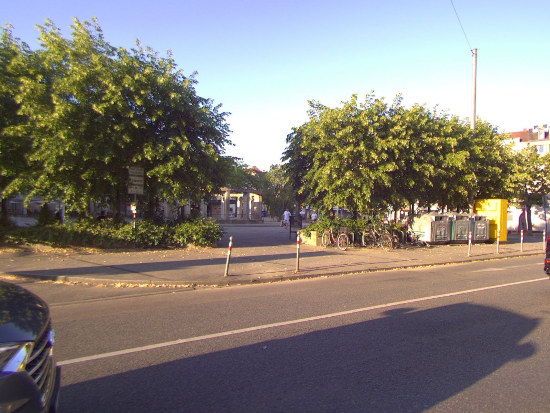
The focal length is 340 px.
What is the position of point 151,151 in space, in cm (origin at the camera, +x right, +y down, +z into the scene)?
(-444, -191, 1240)

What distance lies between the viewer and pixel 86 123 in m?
13.1

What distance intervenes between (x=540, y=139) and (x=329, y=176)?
7199 centimetres

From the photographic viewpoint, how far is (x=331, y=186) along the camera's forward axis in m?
15.5

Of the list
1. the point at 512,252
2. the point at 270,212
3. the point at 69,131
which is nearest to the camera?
the point at 69,131

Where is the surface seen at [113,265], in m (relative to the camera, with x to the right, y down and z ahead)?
(-4.30, 1.53, 9.25)

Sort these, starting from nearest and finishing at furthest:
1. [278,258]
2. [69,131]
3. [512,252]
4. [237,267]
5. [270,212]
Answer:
[237,267], [278,258], [69,131], [512,252], [270,212]

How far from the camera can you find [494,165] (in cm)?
1886

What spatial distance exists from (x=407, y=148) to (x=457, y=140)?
3867 mm

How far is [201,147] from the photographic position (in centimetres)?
1383

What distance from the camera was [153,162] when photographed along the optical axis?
13.4m

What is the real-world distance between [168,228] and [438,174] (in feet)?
44.5

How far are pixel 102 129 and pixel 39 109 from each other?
1865 millimetres

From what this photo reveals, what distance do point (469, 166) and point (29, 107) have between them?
20.6 metres

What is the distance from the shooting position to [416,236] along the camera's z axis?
54.8ft

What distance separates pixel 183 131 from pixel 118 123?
2452 millimetres

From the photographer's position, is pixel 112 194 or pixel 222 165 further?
pixel 112 194

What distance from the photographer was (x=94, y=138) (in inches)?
484

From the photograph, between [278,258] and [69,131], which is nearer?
[278,258]

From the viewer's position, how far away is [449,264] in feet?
35.0

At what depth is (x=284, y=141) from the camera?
59.8 ft

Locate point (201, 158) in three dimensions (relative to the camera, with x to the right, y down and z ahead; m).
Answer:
(-3.03, -1.92, 14.14)

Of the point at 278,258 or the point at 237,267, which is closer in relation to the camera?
the point at 237,267
